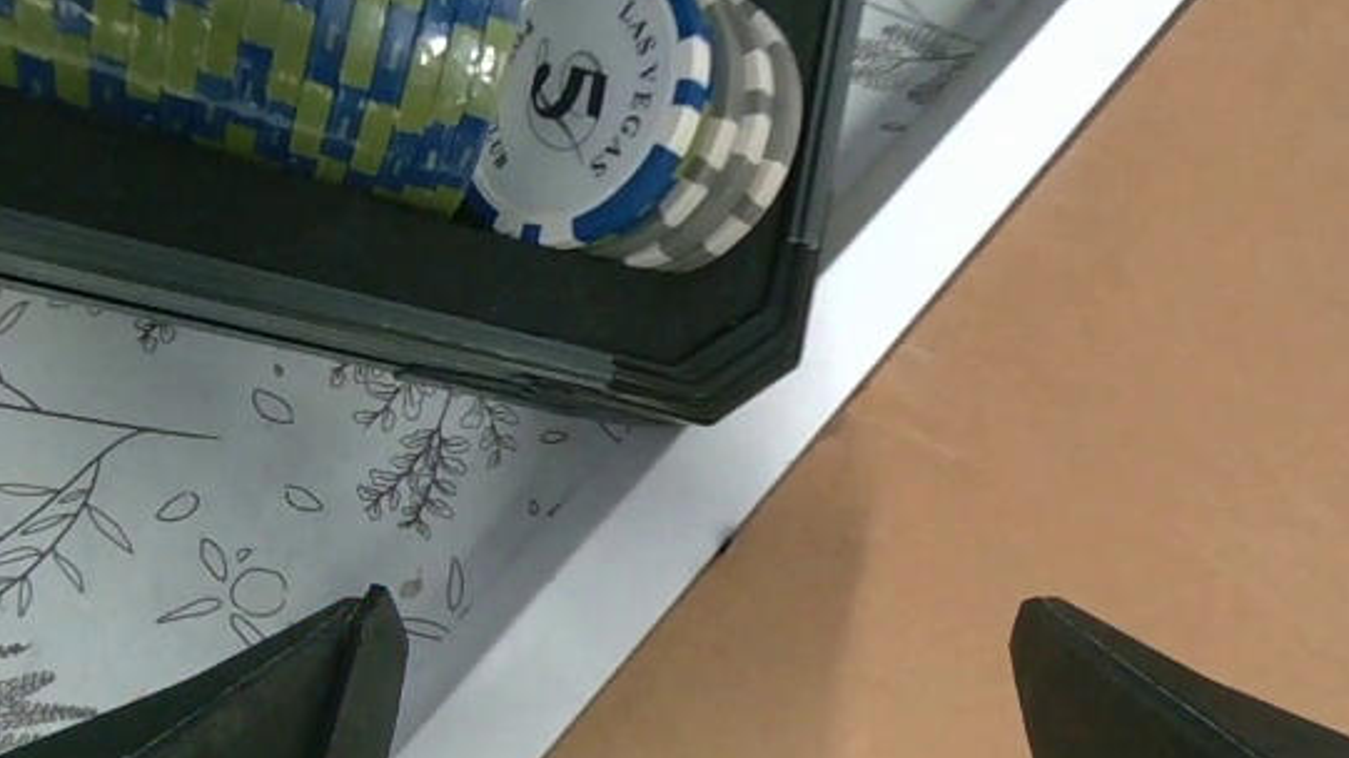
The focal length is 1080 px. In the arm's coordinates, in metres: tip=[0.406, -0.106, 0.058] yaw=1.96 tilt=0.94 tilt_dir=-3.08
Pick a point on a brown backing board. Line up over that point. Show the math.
Brown backing board: pixel (1320, 402)
Where the gripper would land: (650, 594)
Gap right in the picture ~ 0.150 m
Gap up in the picture ~ 0.036 m
Picture right, in the arm's axes = (cos(yaw), sin(yaw)) = (cos(1.96), sin(1.96)) = (-0.379, 0.925)
Picture up, in the arm's axes = (-sin(yaw), cos(yaw)) = (-0.925, -0.379)
Move = gap right * picture right + gap up * picture up = 0.150 * (-0.379, 0.925) + 0.036 * (-0.925, -0.379) = (-0.090, 0.125) m
Goal = tip + move = (0.406, -0.106) + (-0.090, 0.125) = (0.316, 0.019) m
Distance to move = sqrt((-0.090)**2 + 0.125**2) = 0.154 m
Already lined up (within 0.02 m)? 0.154 >= 0.02, so no
